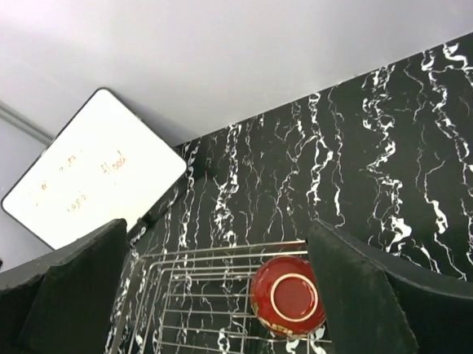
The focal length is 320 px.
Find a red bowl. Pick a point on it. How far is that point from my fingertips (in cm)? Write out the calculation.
Where the fingertips would meet: pixel (213, 225), depth ~ 14.9 cm
Red bowl: pixel (285, 302), depth ~ 40.7 cm
Forward = object depth - fingertip depth = 40.7 - 14.9 = 25.8 cm
Right of the fingertips ~ 8.9 cm
Down from the fingertips ~ 13.3 cm
Straight-line distance = sqrt(forward**2 + right**2 + down**2) = sqrt(25.8**2 + 8.9**2 + 13.3**2) = 30.4 cm
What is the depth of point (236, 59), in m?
0.673
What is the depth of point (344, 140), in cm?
61.5
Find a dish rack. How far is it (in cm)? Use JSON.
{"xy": [187, 321], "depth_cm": 62.2}
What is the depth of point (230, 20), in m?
0.603
